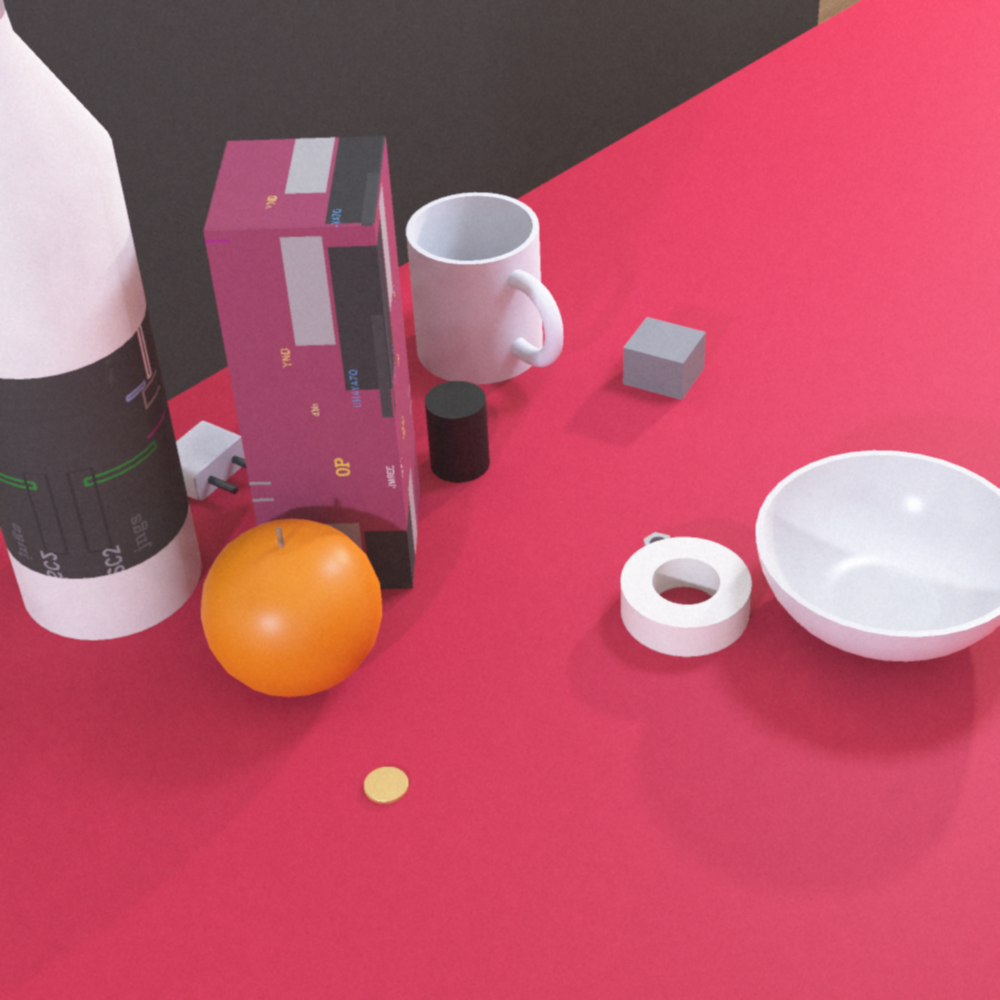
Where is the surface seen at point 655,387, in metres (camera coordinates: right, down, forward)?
(0.085, -0.061, 0.945)

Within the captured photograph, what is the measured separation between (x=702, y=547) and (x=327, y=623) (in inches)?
7.51

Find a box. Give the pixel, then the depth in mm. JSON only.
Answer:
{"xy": [318, 339], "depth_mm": 741}

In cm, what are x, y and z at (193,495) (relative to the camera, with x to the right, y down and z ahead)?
(-15.8, -0.2, 89.2)

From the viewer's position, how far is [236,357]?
748 mm

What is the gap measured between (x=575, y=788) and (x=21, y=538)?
276mm

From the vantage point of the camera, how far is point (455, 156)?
5.015 ft

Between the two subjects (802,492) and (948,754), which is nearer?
(948,754)

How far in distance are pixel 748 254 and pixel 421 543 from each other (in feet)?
1.029

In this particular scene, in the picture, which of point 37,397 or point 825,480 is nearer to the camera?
point 37,397

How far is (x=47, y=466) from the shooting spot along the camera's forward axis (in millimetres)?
752

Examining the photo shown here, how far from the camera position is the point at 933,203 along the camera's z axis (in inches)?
42.55

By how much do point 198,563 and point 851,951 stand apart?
0.364 metres

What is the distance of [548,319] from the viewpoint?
0.908 m

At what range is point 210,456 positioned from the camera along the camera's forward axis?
35.12 inches

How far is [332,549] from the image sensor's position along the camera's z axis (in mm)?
759

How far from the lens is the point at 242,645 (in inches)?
29.39

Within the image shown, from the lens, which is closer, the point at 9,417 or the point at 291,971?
the point at 291,971
